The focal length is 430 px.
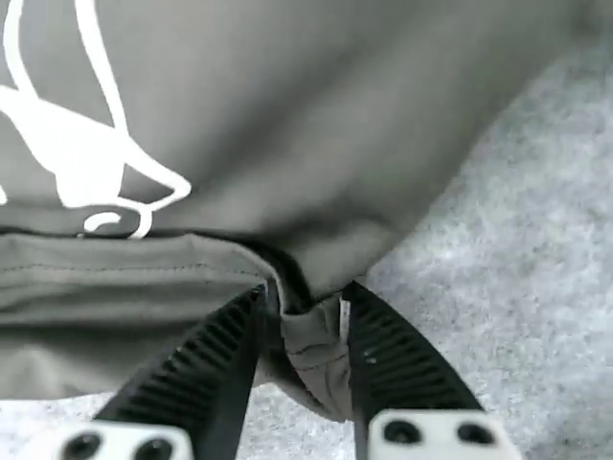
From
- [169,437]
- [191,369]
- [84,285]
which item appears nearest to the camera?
[169,437]

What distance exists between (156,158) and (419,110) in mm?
76

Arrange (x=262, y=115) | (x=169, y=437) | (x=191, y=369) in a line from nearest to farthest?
(x=169, y=437)
(x=191, y=369)
(x=262, y=115)

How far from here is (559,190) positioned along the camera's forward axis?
0.490 feet

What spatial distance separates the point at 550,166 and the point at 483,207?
0.025 metres

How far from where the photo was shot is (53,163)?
0.413ft

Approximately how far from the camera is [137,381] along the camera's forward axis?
0.089m

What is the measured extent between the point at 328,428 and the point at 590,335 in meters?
0.108

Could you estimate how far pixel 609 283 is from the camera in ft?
0.535

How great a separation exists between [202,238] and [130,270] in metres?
0.029

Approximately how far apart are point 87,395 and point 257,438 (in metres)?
0.066

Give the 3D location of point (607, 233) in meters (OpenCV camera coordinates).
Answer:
(0.112, 0.003, 0.156)

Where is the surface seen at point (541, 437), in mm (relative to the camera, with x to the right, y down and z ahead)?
(103, 89, 182)

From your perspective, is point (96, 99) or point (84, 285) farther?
point (84, 285)

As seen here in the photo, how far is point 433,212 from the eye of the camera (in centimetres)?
14.6

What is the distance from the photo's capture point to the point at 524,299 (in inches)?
6.37

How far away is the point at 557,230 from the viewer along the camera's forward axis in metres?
0.154

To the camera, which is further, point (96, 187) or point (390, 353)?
point (96, 187)

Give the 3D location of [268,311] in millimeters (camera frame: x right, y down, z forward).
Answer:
(-7, 25, 124)

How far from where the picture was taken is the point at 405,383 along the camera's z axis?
0.088 meters

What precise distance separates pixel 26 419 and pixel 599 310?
0.730ft

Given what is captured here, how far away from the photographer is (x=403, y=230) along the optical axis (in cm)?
14.5
